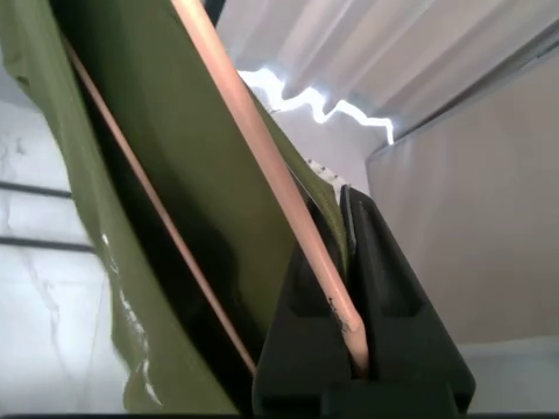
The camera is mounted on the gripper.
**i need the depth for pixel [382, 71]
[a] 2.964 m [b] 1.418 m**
b

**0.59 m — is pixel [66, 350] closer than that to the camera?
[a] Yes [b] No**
b

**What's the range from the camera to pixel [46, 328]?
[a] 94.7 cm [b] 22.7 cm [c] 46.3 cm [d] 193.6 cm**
a

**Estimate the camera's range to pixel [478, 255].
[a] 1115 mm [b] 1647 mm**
a

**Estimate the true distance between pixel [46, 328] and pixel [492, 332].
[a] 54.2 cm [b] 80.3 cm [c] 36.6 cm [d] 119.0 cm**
d

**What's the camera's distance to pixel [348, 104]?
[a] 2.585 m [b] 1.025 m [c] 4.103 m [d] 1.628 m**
d

